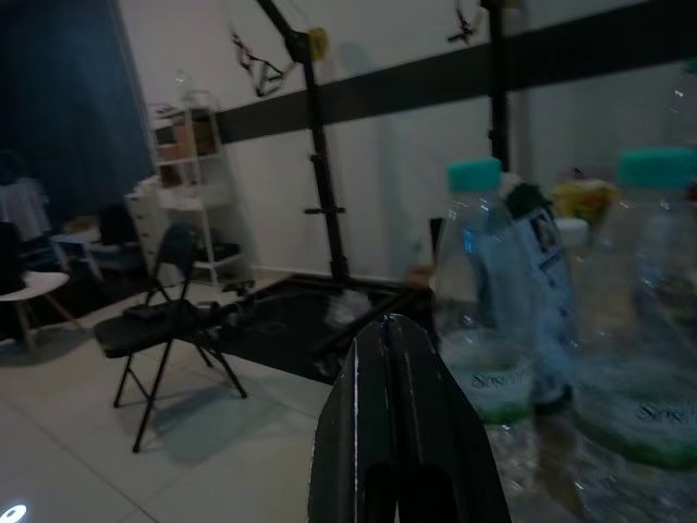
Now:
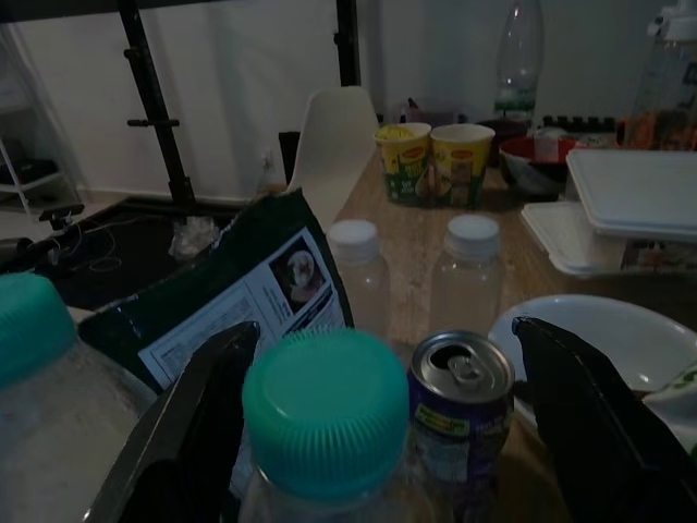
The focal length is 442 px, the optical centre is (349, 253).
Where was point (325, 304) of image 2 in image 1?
[558, 260]
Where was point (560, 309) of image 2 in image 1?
out of view
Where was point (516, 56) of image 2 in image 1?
[681, 129]
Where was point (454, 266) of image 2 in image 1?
hidden
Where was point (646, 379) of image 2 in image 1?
out of view
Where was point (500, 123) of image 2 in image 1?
hidden
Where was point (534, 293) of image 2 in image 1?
out of view
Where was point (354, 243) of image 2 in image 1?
[571, 229]
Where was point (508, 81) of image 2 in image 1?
hidden
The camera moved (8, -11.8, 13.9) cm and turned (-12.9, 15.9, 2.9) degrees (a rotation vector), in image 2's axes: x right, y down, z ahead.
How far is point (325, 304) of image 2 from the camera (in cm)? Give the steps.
Same point in image 1: (558, 260)
Lens distortion: small
Without the rotation = (558, 260) rotated by (12.9, -15.9, -2.9) degrees = (423, 155)
Shift in y = 155 - 304 = -149 px
Pixels from centre = 155 - 253 = -98 px
Depth = (focal length * move down - pixels from centre * move ahead) / shift = (442 * (-11.8) - (-98) * 13.9) / (-149) = (-5215.6 - (-1362.2)) / (-149) = -3853.4 / (-149) = 25.9 cm
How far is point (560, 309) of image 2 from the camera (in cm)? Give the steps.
Same point in image 1: out of view, so can't triangulate
Depth: about 34.2 cm
